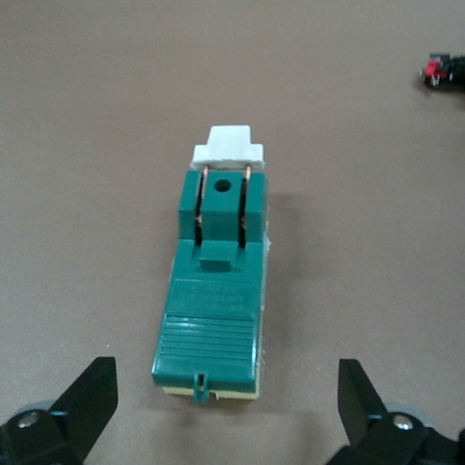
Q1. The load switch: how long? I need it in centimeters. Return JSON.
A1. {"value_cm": 14.1}

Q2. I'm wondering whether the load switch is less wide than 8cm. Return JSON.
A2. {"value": true}

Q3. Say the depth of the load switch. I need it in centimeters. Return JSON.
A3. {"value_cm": 17.3}

